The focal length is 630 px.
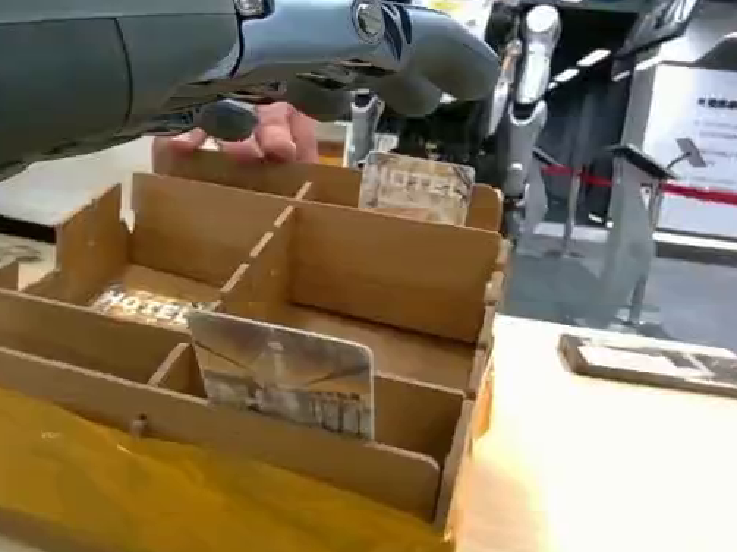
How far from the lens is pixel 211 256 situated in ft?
1.042

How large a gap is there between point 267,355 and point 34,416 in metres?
0.095

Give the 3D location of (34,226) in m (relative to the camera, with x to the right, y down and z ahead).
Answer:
(-0.385, -0.057, 0.697)

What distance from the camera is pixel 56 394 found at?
203 mm

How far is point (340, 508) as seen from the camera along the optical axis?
7.11 inches

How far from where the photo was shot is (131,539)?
203 mm

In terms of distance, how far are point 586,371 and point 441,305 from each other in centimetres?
23.3

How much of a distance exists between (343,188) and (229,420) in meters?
0.159

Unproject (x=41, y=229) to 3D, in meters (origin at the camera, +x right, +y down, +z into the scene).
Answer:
(-0.378, -0.054, 0.699)

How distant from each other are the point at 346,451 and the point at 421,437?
0.104 feet

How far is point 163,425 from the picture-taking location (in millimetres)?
195

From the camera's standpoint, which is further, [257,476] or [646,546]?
[646,546]

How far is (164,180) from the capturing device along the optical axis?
1.032 ft

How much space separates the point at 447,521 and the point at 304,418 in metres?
0.049

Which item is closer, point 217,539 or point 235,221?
point 217,539

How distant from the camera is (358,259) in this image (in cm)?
29.0

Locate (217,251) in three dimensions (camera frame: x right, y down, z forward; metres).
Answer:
(-0.077, -0.013, 0.316)

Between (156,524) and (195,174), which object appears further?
(195,174)

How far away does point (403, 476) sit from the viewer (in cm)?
17.7

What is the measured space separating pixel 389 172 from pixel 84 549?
203mm

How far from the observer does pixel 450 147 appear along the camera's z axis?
2.069 m
